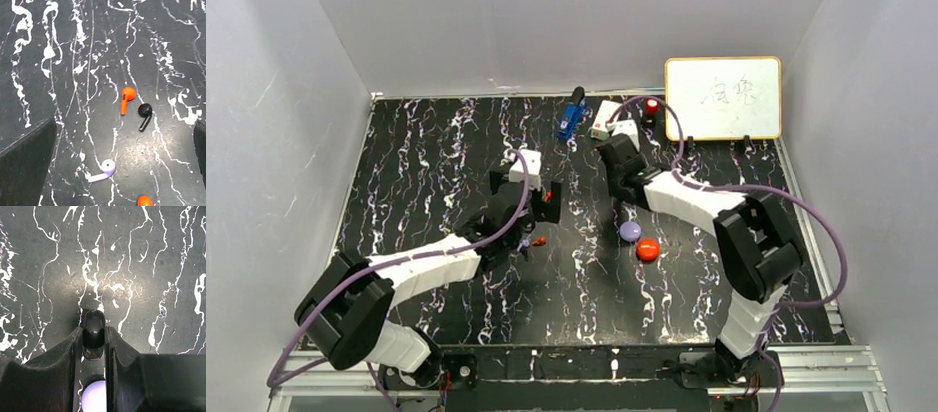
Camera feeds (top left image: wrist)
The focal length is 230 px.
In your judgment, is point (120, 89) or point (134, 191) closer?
point (134, 191)

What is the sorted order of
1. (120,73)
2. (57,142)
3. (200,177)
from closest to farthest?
(200,177) < (57,142) < (120,73)

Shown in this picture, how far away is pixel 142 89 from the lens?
285 millimetres

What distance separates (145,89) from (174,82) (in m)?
0.04

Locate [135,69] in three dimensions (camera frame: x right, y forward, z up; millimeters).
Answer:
(42, 295, 43)

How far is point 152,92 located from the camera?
283mm

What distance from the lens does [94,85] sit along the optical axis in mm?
293

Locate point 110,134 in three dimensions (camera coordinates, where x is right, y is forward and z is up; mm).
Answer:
(10, 271, -36)

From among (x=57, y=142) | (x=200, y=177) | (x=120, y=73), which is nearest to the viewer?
(x=200, y=177)

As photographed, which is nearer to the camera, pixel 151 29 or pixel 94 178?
pixel 94 178

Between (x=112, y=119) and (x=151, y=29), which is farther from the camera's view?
(x=151, y=29)

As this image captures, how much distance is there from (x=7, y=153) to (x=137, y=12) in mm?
288

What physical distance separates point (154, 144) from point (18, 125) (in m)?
0.16

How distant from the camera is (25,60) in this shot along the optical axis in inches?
12.34

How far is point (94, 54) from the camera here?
30.7 centimetres

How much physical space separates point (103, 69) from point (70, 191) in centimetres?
14.9

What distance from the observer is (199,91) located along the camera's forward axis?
278 millimetres

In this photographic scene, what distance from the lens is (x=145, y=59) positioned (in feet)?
0.98

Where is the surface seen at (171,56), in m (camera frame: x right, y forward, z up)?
(0.090, 0.297, 0.061)

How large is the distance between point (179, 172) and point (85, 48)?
0.19 metres

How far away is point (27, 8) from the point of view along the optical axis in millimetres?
342

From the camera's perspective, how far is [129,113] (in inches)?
10.89

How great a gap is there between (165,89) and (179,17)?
0.372ft
